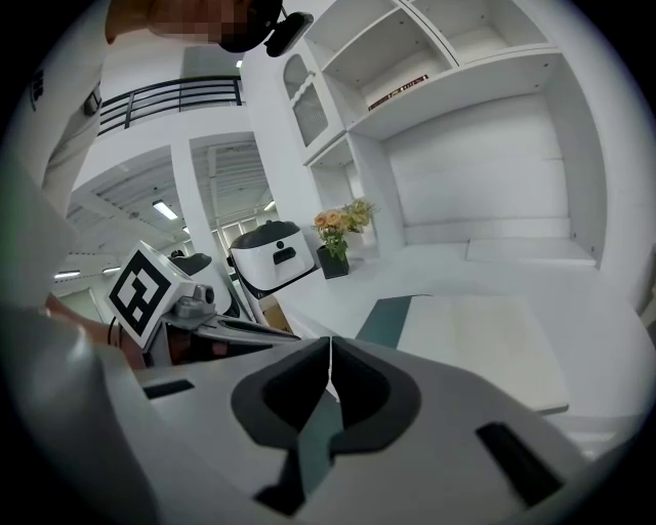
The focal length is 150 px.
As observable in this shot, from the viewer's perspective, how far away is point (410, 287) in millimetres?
354

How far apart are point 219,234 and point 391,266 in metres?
5.485

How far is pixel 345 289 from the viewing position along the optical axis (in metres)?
0.458

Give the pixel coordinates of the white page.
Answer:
(482, 337)

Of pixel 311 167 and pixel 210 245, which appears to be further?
pixel 210 245

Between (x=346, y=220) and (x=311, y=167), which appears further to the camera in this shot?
(x=311, y=167)

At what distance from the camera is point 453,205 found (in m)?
0.496

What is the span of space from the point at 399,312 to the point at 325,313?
0.177 meters

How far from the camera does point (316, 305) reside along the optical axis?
16.81 inches

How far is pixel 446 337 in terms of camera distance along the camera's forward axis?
0.180 m

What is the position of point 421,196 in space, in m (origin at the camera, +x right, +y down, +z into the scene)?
(0.396, -0.286, 0.582)

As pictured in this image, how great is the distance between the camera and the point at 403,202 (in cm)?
65.6

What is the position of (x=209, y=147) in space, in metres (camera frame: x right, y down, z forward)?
(-1.591, -1.523, 1.439)

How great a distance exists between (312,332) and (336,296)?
127 millimetres

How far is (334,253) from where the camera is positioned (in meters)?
0.493

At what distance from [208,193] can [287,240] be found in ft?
11.375

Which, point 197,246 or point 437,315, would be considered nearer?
point 437,315

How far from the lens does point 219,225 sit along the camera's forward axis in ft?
14.210
